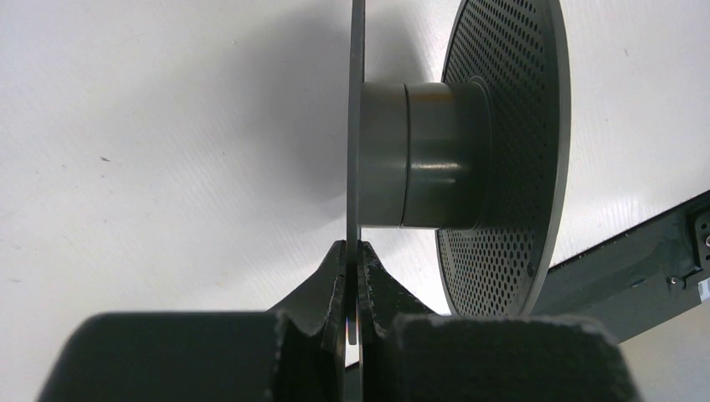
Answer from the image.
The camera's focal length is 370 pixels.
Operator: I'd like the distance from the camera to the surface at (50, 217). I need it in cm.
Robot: around 29.6 cm
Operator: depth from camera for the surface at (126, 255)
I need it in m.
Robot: around 0.313 m
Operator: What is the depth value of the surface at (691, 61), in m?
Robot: around 0.323 m
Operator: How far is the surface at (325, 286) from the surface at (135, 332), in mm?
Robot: around 64 mm
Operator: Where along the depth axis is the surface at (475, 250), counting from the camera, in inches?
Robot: around 6.9 in
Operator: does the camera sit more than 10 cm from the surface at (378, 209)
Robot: yes
